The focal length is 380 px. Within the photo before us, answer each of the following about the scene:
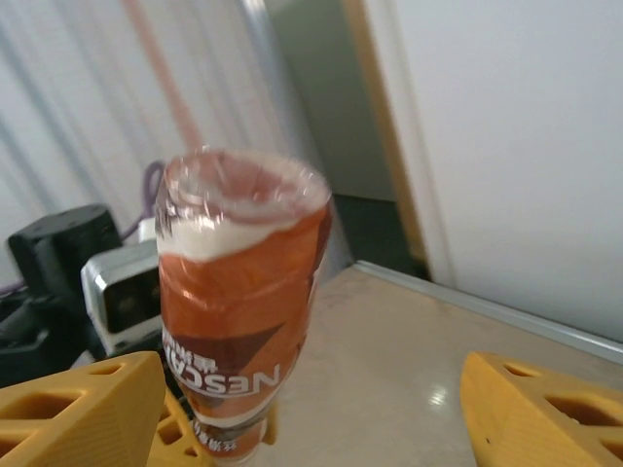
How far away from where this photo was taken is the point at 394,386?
0.633 m

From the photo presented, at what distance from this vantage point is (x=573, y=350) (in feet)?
1.905

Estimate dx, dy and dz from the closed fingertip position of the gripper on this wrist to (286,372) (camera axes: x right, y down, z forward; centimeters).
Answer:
(-1.0, 2.3, 6.1)

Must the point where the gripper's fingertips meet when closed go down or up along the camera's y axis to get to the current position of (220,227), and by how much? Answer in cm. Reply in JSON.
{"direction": "up", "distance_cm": 3.5}

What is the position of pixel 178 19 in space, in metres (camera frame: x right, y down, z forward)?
(-0.266, -0.430, 0.775)

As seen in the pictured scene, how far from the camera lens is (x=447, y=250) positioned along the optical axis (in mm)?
865

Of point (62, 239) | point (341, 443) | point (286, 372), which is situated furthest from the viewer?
point (341, 443)

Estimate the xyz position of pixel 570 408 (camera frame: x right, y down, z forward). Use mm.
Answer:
(49, 33, 71)

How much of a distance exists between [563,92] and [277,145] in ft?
1.948

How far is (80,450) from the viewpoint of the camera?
63mm

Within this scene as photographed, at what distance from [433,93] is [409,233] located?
34.9 cm

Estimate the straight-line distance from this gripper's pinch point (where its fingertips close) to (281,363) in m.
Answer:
0.056

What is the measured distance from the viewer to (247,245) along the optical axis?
11.6cm

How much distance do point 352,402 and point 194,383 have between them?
553mm

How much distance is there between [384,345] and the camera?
2.387 ft

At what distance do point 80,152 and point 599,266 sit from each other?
918 millimetres

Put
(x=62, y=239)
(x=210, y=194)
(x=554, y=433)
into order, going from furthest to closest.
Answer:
(x=62, y=239) > (x=210, y=194) > (x=554, y=433)

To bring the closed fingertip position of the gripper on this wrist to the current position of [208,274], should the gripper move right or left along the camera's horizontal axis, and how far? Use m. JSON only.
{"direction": "left", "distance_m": 0.032}

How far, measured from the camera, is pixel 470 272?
838mm

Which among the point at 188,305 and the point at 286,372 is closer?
the point at 188,305

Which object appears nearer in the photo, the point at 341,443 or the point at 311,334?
the point at 341,443

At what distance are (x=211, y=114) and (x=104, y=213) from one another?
0.619m

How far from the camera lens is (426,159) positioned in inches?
30.73

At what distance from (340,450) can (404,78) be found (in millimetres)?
652

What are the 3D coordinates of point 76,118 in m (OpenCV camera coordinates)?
(-0.433, -0.210, 0.707)

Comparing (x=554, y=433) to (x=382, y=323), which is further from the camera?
(x=382, y=323)

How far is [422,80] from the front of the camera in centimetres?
69.3
